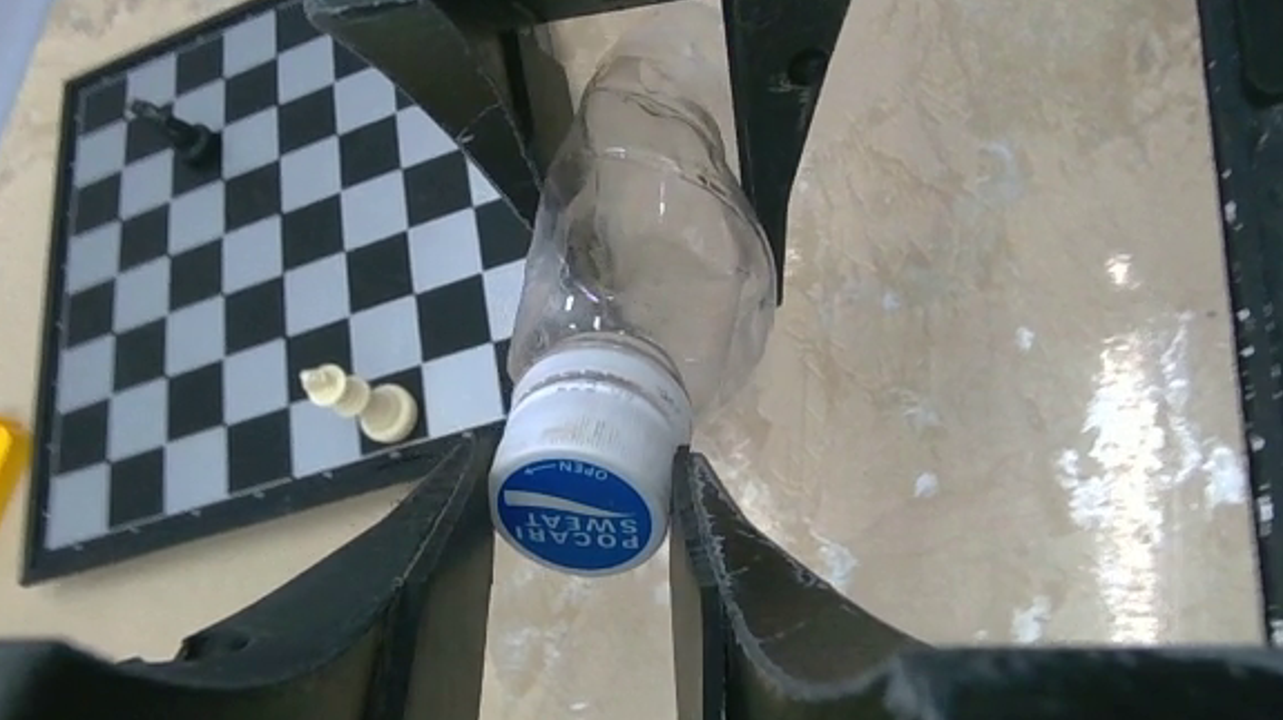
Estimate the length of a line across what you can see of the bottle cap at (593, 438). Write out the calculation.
Real size ≈ 3.8 cm
Endpoints: (561, 570), (617, 347)
Size in pixels = √((617 - 561)² + (570 - 347)²) = 230 px
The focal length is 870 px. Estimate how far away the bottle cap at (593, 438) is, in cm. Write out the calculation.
Depth = focal length · real size / size in pixels = 870 · 3.8 / 230 = 14.4 cm
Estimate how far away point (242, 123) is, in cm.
48.3
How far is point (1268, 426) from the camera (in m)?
0.30
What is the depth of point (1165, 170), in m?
0.35
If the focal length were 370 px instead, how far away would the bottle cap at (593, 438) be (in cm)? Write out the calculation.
Depth = focal length · real size / size in pixels = 370 · 3.8 / 230 = 6.1 cm
